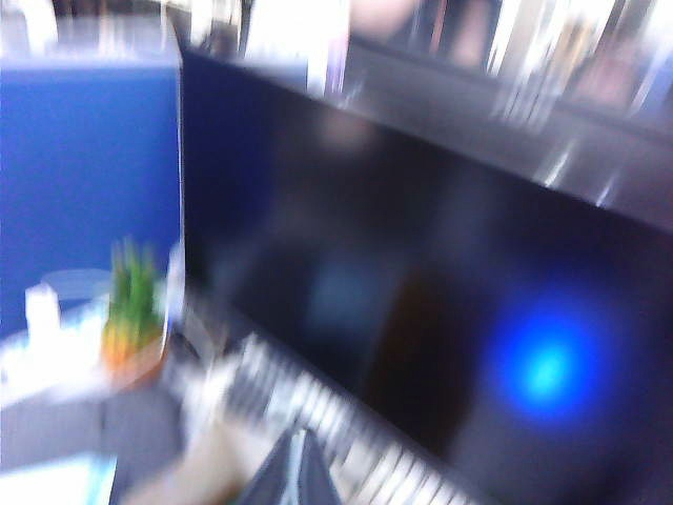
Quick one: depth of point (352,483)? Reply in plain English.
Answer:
Roughly 664 millimetres.
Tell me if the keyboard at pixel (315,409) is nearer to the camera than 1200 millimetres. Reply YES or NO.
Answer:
YES
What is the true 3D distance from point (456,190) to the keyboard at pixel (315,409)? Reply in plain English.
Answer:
They're about 486 millimetres apart.
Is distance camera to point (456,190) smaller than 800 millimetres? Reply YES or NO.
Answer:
YES
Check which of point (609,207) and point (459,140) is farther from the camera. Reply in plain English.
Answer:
My answer is point (459,140).
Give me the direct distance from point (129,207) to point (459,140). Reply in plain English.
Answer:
Somewhere around 656 millimetres.
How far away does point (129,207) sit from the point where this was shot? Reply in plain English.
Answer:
It's roughly 849 millimetres from the lens.
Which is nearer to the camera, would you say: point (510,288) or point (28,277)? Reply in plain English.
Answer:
That would be point (510,288).
